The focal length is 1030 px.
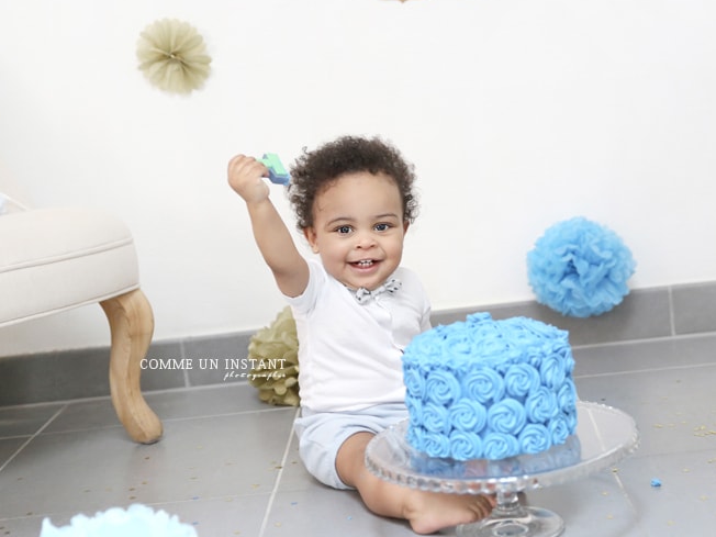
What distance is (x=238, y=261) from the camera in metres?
2.45

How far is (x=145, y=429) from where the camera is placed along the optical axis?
6.76ft

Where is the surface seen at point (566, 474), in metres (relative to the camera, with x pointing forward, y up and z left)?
(1.27, -0.25, -0.26)

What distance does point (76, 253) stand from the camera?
71.6 inches

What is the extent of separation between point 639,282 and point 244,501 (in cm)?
118

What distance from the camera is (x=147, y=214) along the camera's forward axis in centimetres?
243

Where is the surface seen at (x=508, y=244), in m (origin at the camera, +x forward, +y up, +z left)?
(2.43, 0.06, -0.36)

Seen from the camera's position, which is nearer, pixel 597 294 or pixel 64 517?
pixel 64 517

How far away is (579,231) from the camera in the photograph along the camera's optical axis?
7.53ft

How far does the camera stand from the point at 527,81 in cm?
237

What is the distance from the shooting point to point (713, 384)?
2034mm

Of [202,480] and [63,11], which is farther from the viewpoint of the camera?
[63,11]

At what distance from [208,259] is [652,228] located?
105 centimetres

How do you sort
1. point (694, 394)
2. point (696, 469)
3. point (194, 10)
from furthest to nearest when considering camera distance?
point (194, 10)
point (694, 394)
point (696, 469)

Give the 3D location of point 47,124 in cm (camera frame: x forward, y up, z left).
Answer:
(240, 34, 72)

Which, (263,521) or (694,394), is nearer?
(263,521)

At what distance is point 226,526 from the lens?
1.59 meters

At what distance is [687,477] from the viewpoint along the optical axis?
1568 mm

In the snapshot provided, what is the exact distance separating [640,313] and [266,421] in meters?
0.93

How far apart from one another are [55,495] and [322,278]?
61 centimetres

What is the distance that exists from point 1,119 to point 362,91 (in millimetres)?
844

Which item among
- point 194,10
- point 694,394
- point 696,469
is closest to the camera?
point 696,469

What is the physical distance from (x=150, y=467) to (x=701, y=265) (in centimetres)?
135
